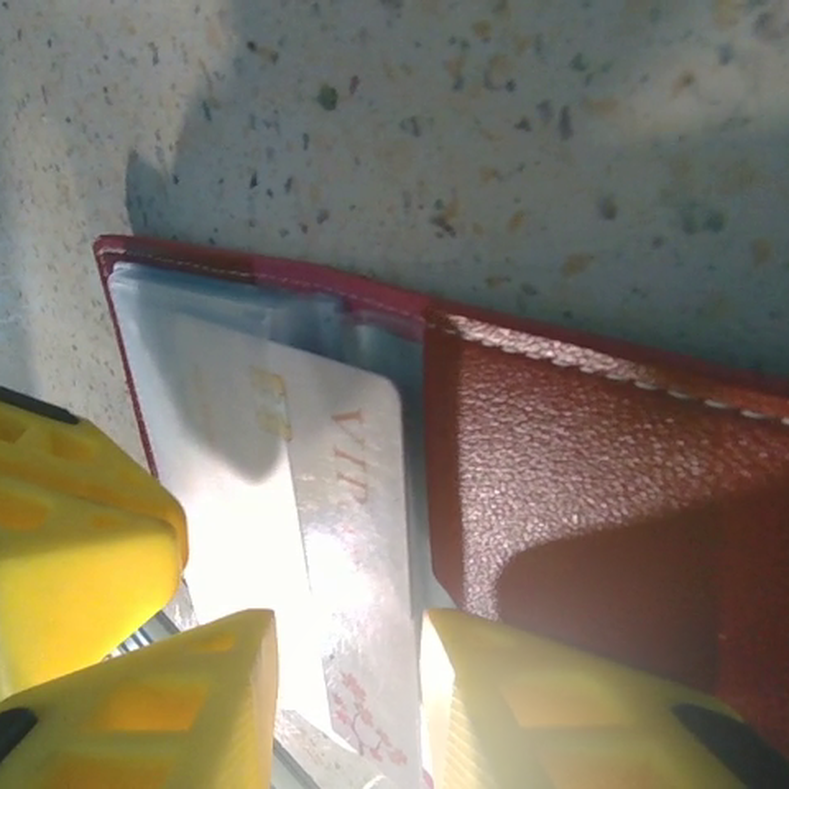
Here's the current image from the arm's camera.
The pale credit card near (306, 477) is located 2.6 cm from the end effector's fingertips.
